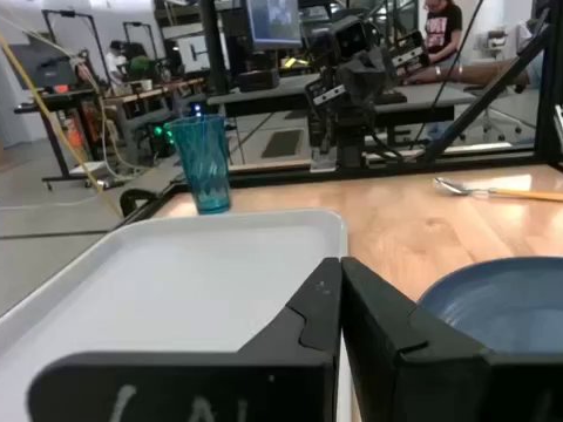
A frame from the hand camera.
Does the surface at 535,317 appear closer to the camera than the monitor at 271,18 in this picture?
Yes.
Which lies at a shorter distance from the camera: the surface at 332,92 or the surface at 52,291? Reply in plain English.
The surface at 332,92 and the surface at 52,291 differ in depth, and the closer of them is the surface at 52,291.
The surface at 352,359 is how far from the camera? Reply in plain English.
The image puts the surface at 352,359 at a depth of 9.0 centimeters.
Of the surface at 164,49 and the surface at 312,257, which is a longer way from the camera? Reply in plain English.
Between the surface at 164,49 and the surface at 312,257, the one lying at greater depth is the surface at 164,49.
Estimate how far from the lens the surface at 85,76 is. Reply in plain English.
The surface at 85,76 is at a depth of 411.9 centimeters.
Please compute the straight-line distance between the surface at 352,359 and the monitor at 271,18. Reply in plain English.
The distance of the surface at 352,359 from the monitor at 271,18 is about 119.6 centimeters.
